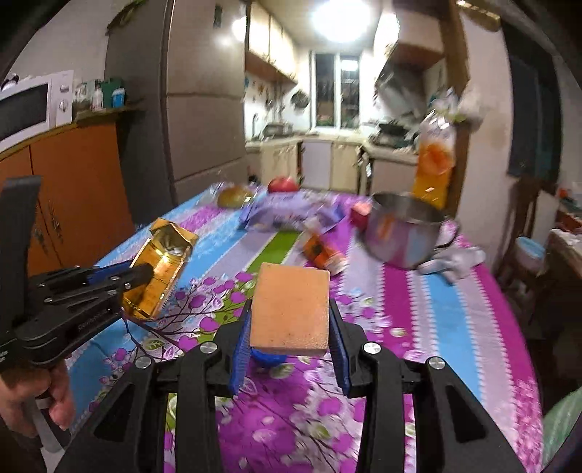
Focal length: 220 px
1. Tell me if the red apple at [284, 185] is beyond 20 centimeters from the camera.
yes
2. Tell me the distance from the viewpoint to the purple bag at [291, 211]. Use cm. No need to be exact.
approx. 39 centimeters
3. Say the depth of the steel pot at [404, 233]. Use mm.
approx. 300 millimeters
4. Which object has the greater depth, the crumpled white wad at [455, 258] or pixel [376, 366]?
the crumpled white wad at [455, 258]
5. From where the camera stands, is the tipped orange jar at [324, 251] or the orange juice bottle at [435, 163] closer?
the tipped orange jar
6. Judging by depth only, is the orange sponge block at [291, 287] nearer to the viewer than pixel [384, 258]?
yes
